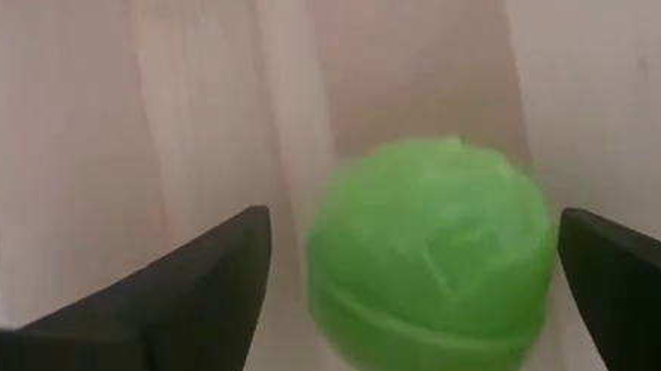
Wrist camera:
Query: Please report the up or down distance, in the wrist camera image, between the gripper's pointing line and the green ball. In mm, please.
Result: Up: 12 millimetres
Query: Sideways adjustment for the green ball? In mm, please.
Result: Right: 3 millimetres
